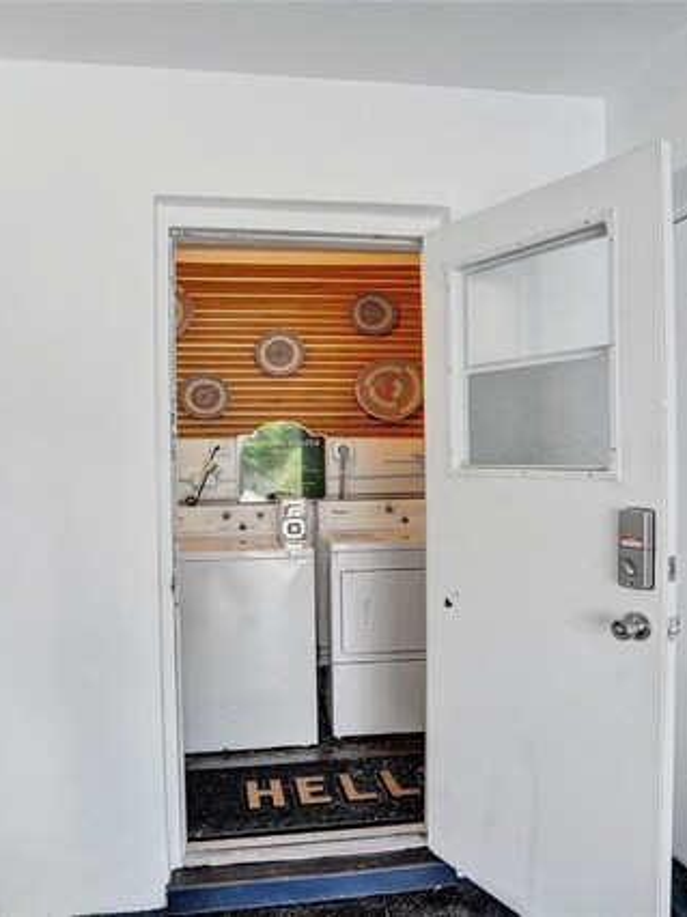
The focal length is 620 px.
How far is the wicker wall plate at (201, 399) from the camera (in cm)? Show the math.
Endpoints: (178, 396), (230, 396)
Actual size ≈ 30.2 cm
Size in the image = 230 - 178 = 52 px
Distance from the camera = focal length × actual size / size in the image = 620 × 30.2 / 52 = 360.1 cm
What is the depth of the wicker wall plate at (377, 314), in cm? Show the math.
Endpoints: (349, 314), (399, 314)
Actual size ≈ 30.0 cm
Size in the image = 399 - 349 = 50 px
Distance from the camera = focal length × actual size / size in the image = 620 × 30.0 / 50 = 372.0 cm
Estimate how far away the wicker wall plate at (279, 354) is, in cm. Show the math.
Endpoints: (254, 353), (304, 353)
Actual size ≈ 29.9 cm
Size in the image = 304 - 254 = 50 px
Distance from the camera = focal length × actual size / size in the image = 620 × 29.9 / 50 = 370.8 cm
